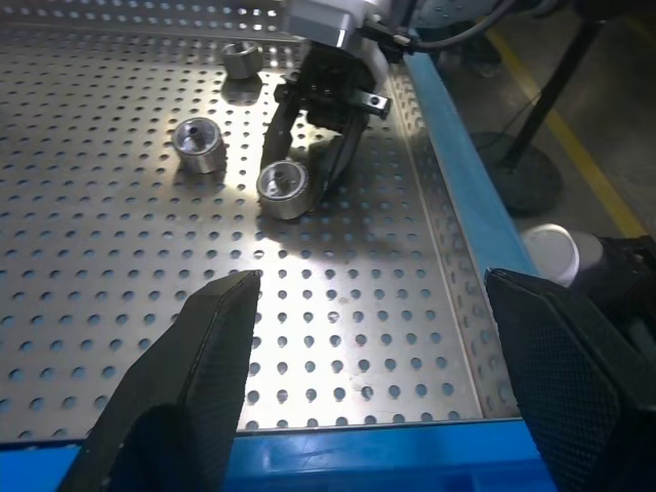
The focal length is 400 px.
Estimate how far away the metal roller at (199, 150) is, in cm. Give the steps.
Physical size ≈ 4.0 cm
Endpoints: (195, 117), (202, 172)
Size in pixels = √((202 − 195)² + (172 − 117)²) = 55 px
Depth = focal length × physical size / size in pixels = 400 × 4.0 / 55 = 29.1 cm
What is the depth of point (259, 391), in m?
0.206
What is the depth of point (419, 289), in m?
0.246
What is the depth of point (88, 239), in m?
0.248
